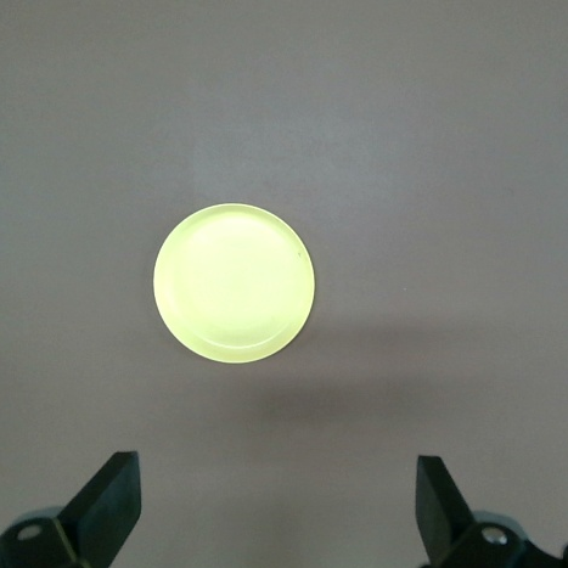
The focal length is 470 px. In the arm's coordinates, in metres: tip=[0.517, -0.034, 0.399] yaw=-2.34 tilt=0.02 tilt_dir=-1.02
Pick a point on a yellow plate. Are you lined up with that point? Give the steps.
Yellow plate: at (232, 274)
Where the gripper would land: (299, 311)
Offset right in the picture: about -0.078 m
Offset up in the picture: about 0.045 m
Picture right, in the arm's axes = (cos(yaw), sin(yaw)) = (cos(-2.34), sin(-2.34)) = (-0.696, -0.718)
Picture up, in the arm's axes = (-sin(yaw), cos(yaw)) = (0.718, -0.696)
Move = offset right * picture right + offset up * picture up = -0.078 * (-0.696, -0.718) + 0.045 * (0.718, -0.696) = (0.087, 0.025) m
New position = tip + move = (0.517, -0.034) + (0.087, 0.025) = (0.604, -0.009) m
Length of the move = sqrt(0.087^2 + 0.025^2) = 0.091 m
Lined up (within 0.02 m)? 0.091 >= 0.02, so no
